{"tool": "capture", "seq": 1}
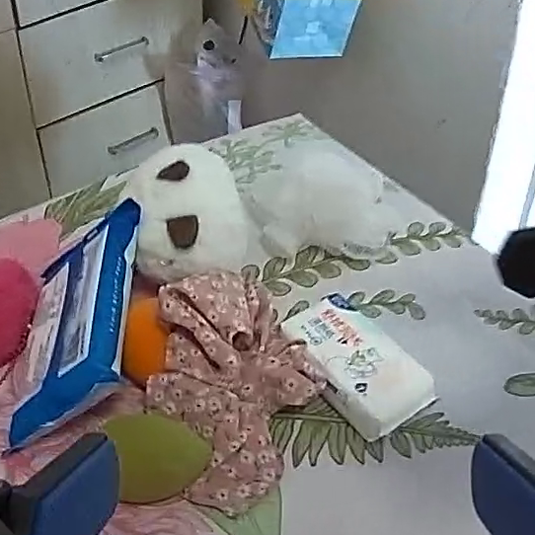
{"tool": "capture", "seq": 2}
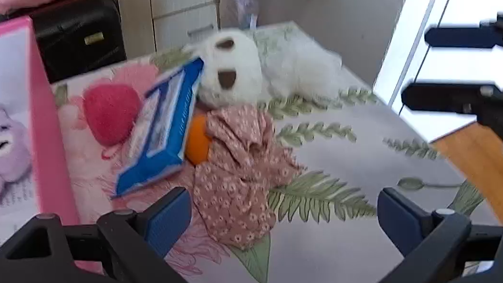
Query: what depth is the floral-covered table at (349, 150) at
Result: 351 mm
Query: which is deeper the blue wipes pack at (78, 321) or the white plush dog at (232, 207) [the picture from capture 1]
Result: the white plush dog
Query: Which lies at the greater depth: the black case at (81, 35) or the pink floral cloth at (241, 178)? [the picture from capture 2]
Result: the black case
